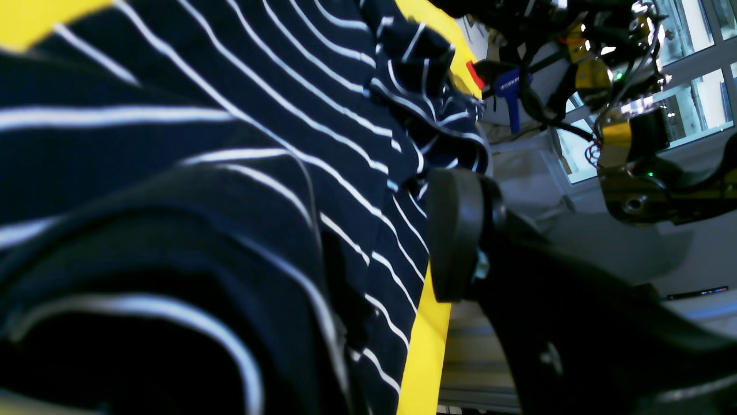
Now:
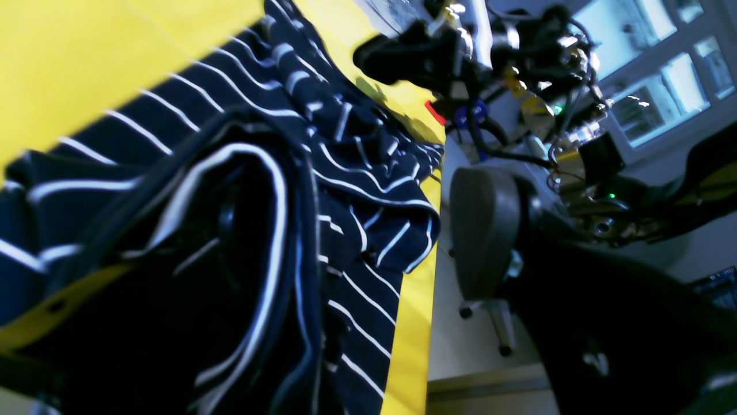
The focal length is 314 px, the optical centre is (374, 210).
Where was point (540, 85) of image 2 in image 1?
[603, 49]
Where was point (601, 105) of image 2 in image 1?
[660, 79]
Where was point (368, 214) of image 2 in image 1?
[423, 141]
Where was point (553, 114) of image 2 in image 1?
[611, 79]
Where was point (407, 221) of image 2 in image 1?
[456, 158]
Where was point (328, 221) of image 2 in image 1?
[389, 137]
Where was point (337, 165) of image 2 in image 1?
[398, 87]
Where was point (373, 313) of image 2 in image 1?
[413, 239]
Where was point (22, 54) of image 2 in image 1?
out of view
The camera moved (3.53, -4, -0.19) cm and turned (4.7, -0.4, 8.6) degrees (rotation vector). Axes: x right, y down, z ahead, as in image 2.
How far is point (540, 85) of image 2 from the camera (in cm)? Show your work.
In image 1: (603, 49)
Lens distortion: small
Without the rotation = (603, 49) rotated by (-4.7, 0.4, -8.6) degrees = (573, 49)
Shift in y = 49 - 85 = -36 px
Pixels from centre = 49 - 210 = -161 px
Depth = (focal length × move down - pixels from centre × move ahead) / shift = (314 × (-4) - (-161) × (-0.19)) / (-36) = (-1256 - 30.59) / (-36) = -1286.59 / (-36) = 35.7 cm
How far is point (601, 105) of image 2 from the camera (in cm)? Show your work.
In image 1: (660, 79)
Lens distortion: small
Without the rotation = (660, 79) rotated by (-4.7, 0.4, -8.6) degrees = (634, 68)
Shift in y = 68 - 105 = -37 px
Pixels from centre = 68 - 210 = -142 px
Depth = (focal length × move down - pixels from centre × move ahead) / shift = (314 × (-4) - (-142) × (-0.19)) / (-37) = (-1256 - 26.98) / (-37) = -1282.98 / (-37) = 34.7 cm
